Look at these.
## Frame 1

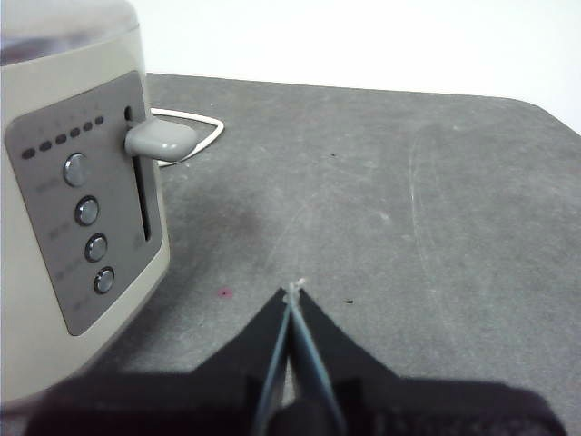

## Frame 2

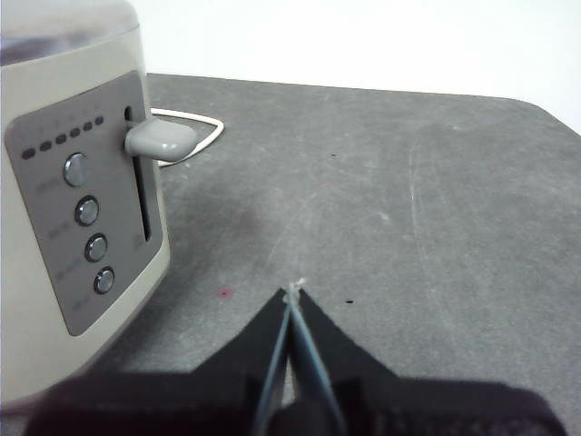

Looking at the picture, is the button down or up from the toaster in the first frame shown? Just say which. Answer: up
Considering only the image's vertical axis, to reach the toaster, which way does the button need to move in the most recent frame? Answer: down
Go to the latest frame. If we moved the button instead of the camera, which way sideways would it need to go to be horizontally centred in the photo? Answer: right
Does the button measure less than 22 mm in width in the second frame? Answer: yes
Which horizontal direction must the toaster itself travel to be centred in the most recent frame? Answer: right
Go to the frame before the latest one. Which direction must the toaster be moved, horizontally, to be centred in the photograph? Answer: right
